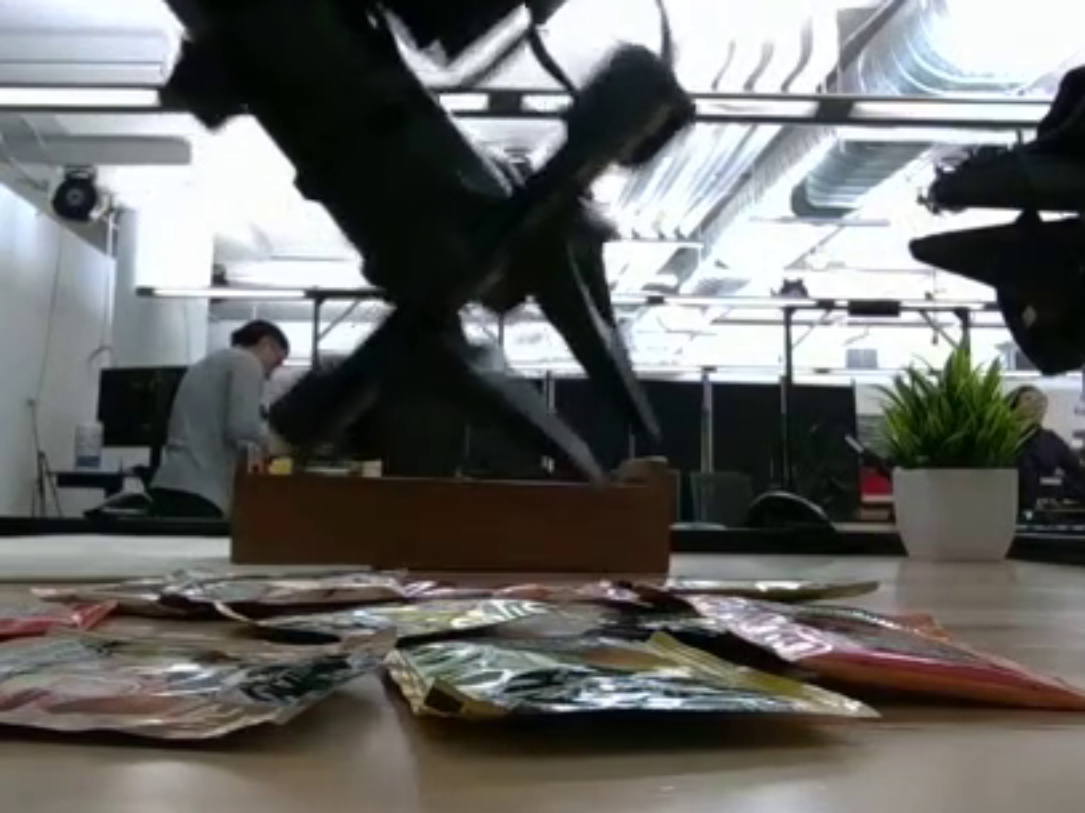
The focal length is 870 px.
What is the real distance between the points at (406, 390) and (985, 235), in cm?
31.3
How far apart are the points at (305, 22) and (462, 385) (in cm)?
13.8
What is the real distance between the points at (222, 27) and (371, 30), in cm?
5.3
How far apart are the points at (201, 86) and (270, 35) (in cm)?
3.7
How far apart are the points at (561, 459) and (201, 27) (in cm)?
22.3
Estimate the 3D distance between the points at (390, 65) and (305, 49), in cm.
2.9
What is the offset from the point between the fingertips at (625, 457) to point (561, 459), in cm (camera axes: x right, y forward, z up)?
-2.2, -0.1, -0.1
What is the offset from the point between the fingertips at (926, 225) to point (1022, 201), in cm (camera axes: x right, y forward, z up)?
2.4, -3.2, 0.3
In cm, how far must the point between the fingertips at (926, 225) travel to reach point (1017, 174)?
4.1
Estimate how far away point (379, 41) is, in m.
0.308
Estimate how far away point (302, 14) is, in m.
0.302
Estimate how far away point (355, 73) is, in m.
0.296
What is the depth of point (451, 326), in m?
0.311
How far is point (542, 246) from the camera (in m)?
0.267
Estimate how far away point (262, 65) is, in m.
0.304
